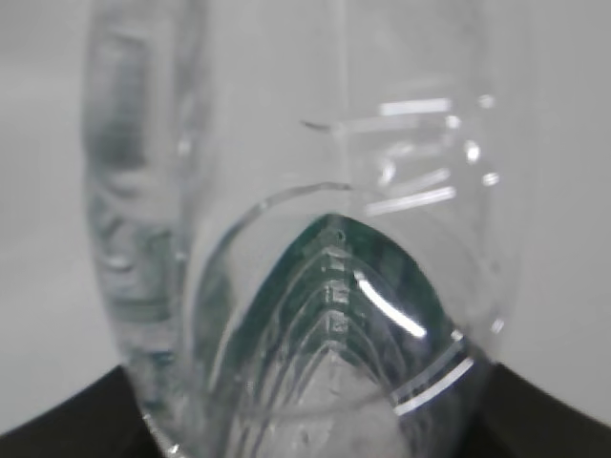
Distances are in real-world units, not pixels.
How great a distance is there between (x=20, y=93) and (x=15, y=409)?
15.8 cm

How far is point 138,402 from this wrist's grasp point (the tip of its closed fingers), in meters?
0.055

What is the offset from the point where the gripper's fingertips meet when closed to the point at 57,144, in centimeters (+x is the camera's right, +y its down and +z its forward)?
(-12.5, -5.9, 11.8)

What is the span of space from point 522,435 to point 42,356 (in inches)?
10.27

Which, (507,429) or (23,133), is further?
(23,133)

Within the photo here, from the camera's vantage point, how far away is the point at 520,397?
7.3 cm

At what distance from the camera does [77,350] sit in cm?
27.9

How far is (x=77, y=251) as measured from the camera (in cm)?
26.5

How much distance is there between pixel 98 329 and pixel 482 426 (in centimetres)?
27.9

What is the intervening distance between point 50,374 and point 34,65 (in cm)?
16.4

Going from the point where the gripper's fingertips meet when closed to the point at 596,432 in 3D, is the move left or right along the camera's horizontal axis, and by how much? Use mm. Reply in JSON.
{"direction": "right", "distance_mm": 40}

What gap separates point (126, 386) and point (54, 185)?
0.196 metres

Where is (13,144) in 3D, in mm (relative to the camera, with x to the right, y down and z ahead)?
(-133, -30, 214)

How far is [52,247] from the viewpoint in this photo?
0.808 ft

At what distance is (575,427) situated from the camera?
2.53 inches

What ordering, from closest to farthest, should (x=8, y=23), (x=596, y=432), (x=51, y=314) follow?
(x=596, y=432) → (x=8, y=23) → (x=51, y=314)

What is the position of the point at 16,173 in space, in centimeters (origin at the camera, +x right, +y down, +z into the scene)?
(-13.4, -1.8, 21.7)

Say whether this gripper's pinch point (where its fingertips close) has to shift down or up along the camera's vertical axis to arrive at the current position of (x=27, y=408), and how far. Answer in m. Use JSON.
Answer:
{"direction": "down", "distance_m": 0.078}

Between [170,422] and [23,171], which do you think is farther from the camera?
[23,171]

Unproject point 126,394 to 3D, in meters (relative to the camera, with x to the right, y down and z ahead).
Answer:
(-0.028, 0.029, 0.074)

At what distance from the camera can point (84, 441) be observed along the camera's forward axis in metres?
0.061

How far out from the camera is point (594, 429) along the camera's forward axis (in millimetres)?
64

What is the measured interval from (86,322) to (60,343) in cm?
2.0

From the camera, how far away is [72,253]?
0.260 m

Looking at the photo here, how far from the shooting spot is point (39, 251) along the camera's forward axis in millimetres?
238

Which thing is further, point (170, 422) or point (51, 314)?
point (51, 314)

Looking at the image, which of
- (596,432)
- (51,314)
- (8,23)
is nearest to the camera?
(596,432)
